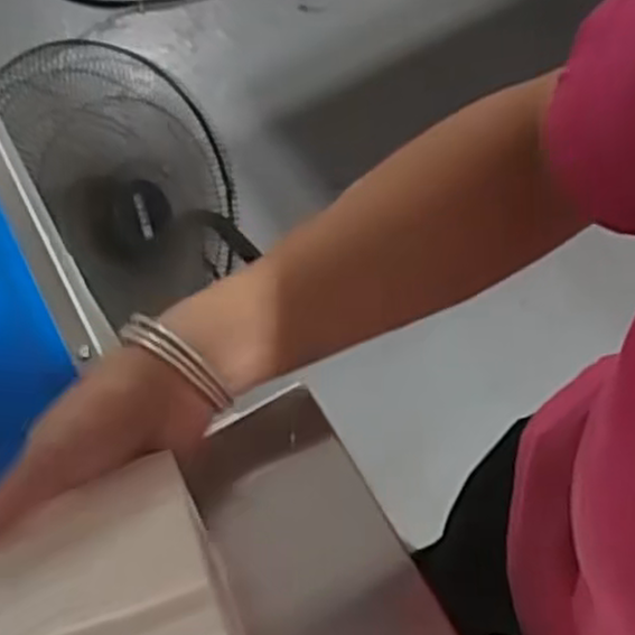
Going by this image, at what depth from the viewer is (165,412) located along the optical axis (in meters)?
0.382

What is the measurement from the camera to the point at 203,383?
386 mm

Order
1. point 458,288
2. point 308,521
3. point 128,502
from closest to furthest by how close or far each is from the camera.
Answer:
point 128,502 < point 458,288 < point 308,521

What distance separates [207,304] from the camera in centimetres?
39.1

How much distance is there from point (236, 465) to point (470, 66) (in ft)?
4.515

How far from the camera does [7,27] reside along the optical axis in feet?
6.095

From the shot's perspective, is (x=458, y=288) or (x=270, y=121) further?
(x=270, y=121)

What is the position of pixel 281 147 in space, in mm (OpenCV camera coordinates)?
(-76, -350, 1690)

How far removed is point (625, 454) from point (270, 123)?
4.829ft

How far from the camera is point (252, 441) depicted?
0.542m

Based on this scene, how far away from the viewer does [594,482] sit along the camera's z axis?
256 mm

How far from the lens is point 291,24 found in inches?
66.99

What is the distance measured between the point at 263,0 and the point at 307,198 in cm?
42.1

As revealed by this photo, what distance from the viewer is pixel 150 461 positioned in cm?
38.3

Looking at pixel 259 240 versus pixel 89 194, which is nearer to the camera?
pixel 89 194

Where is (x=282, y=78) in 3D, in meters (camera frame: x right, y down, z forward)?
(-0.072, -0.483, 1.667)

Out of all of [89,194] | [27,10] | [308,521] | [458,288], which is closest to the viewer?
[458,288]

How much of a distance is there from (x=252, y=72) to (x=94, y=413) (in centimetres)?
140.2

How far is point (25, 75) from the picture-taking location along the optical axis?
1.118 metres

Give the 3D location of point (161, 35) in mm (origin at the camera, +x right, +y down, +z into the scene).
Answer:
(-323, -584, 1686)

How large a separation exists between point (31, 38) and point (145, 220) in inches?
39.84

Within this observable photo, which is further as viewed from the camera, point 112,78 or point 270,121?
point 270,121

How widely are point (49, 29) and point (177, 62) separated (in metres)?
0.477
